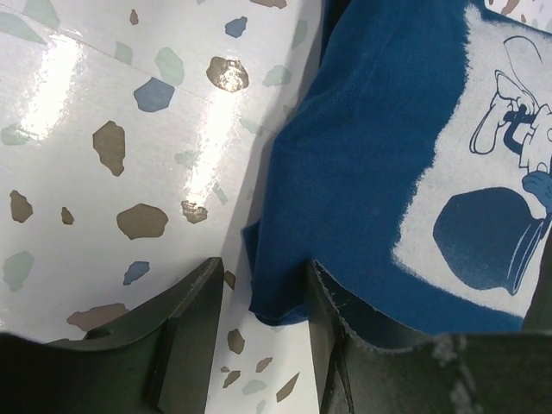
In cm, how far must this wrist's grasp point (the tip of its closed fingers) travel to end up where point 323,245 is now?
2.9

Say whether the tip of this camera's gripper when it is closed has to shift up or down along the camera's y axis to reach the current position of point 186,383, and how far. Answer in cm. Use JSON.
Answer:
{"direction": "down", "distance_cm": 2.0}

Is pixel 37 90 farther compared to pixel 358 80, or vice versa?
pixel 358 80

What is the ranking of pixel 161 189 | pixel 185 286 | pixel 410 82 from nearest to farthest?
pixel 185 286
pixel 161 189
pixel 410 82

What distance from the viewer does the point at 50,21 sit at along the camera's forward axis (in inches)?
4.32

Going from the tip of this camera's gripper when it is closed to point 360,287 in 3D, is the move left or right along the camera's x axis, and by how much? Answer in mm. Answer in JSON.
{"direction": "right", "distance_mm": 46}

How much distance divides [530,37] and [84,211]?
0.266 meters

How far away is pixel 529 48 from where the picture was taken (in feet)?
0.673

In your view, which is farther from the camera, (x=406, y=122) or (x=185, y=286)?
(x=406, y=122)

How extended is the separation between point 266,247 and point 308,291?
2.8 centimetres

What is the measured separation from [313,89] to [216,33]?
0.155 ft

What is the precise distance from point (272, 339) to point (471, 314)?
0.114 metres

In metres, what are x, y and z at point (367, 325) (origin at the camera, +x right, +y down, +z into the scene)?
(0.020, 0.026, 0.076)

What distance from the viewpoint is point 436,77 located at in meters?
0.164

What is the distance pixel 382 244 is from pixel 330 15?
115 mm

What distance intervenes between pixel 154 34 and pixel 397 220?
13.4 cm

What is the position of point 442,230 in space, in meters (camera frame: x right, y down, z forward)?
(0.085, 0.011, 0.178)

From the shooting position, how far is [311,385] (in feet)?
0.635

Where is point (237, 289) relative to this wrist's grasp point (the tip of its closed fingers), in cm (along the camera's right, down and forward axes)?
(-1.3, 1.3, 1.2)

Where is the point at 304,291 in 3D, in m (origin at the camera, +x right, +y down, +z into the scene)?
(0.009, 0.034, 0.140)

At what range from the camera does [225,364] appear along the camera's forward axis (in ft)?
0.531

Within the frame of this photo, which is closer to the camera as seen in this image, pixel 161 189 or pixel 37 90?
pixel 37 90

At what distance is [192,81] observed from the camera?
13.6cm

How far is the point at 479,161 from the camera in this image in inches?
7.03

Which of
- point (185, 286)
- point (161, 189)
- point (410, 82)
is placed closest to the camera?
point (185, 286)

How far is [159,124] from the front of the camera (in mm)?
132

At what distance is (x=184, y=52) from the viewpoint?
133mm
